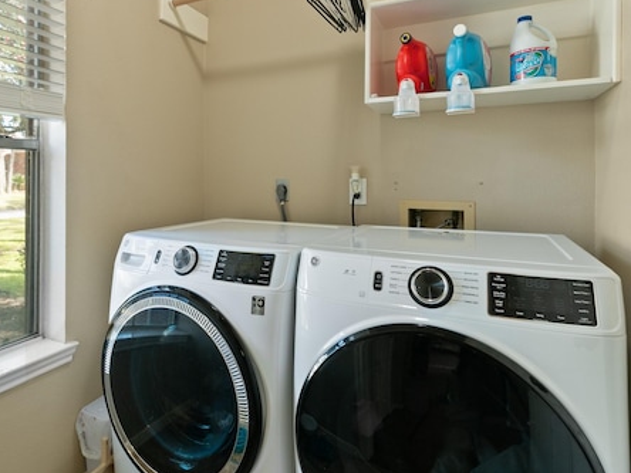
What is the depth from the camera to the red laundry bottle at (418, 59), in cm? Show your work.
Edge pixels: (417, 39), (417, 93)
True size across the view ≈ 19.3 cm
Size in the image = 93 - 39 = 54 px
Focal length ≈ 420 px
Distance = focal length · true size / size in the image = 420 · 19.3 / 54 = 150.1 cm
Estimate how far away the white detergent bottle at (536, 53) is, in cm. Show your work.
Edge pixels: (528, 15), (528, 82)
True size across the view ≈ 21.3 cm
Size in the image = 82 - 15 = 67 px
Distance = focal length · true size / size in the image = 420 · 21.3 / 67 = 133.5 cm
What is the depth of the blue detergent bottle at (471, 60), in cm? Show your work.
Edge pixels: (471, 31), (471, 88)
True size across the view ≈ 19.3 cm
Size in the image = 88 - 31 = 57 px
Distance = focal length · true size / size in the image = 420 · 19.3 / 57 = 142.2 cm
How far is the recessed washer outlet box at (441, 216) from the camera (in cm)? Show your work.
Edge pixels: (399, 213), (475, 216)
True size across the view ≈ 30.4 cm
Size in the image = √((475 - 399)² + (216 - 213)²) = 76 px
Distance = focal length · true size / size in the image = 420 · 30.4 / 76 = 168.0 cm
